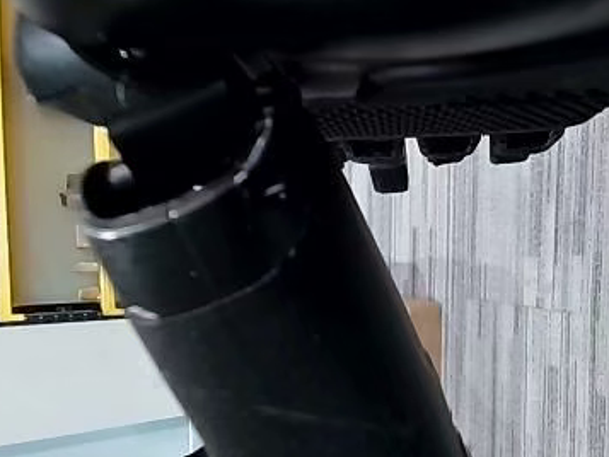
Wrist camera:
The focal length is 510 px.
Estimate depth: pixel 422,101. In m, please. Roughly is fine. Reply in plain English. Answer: Looks like 0.07 m.
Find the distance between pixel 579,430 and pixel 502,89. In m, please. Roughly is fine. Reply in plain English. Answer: roughly 0.85 m
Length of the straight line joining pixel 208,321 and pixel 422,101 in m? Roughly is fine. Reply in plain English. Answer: 0.04 m or so.
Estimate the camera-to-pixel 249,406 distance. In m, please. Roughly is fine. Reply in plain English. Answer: Around 0.07 m.
